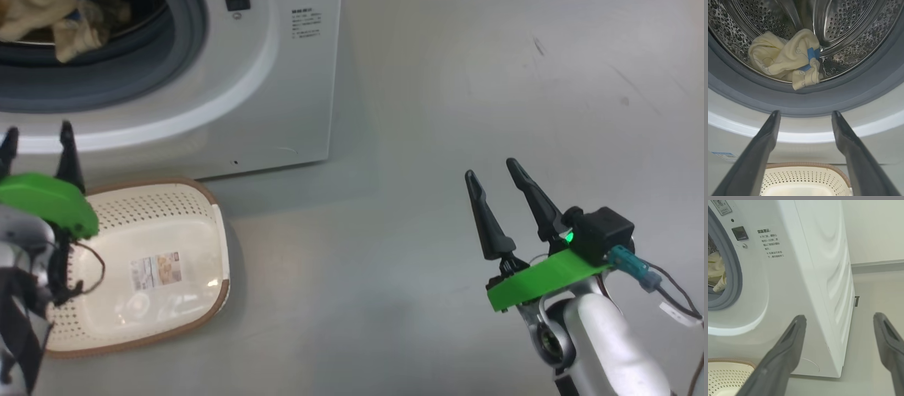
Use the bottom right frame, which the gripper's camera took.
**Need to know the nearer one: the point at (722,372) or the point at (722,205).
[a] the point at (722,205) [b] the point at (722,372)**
a

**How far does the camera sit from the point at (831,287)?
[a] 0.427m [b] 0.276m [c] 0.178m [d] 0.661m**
a

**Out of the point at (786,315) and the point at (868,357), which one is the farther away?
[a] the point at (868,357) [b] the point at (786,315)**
a

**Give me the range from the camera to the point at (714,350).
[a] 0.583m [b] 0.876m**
a

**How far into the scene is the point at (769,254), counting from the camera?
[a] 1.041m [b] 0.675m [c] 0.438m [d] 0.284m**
d

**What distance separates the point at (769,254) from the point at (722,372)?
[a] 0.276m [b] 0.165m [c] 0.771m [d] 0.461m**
d

